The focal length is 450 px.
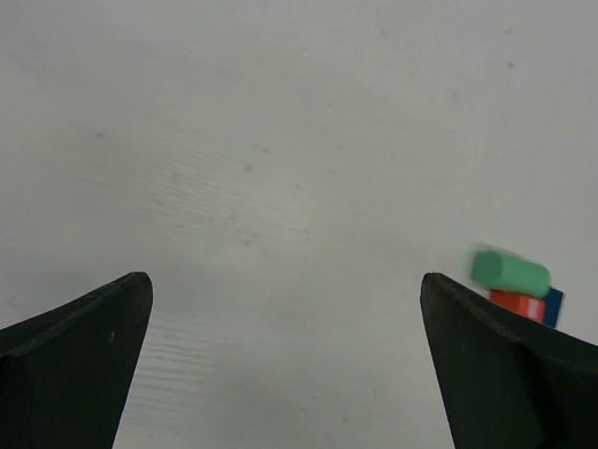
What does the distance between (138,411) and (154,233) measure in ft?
0.33

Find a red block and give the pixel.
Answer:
(518,304)

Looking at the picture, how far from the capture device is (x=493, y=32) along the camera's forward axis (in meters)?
0.37

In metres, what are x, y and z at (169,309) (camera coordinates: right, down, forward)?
(-0.074, 0.048, 0.257)

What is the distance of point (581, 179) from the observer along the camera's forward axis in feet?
1.40

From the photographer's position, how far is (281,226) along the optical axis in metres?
0.29

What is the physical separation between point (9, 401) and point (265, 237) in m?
0.21

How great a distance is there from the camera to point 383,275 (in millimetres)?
324

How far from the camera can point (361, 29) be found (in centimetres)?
31.1

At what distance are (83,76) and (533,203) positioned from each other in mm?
364

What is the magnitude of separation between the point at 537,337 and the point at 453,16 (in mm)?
328

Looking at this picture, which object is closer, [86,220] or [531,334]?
[531,334]

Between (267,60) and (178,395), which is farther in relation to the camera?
(267,60)

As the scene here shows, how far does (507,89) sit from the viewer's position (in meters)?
0.38

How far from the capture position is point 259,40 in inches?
10.96

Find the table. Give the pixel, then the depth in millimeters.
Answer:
(276,122), 284 millimeters

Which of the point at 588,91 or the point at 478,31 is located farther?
the point at 588,91

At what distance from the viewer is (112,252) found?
9.58 inches

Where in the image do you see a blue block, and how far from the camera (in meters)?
(553, 306), 0.389 meters

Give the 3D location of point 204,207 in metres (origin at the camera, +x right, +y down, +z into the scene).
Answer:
(-0.056, -0.010, 0.265)
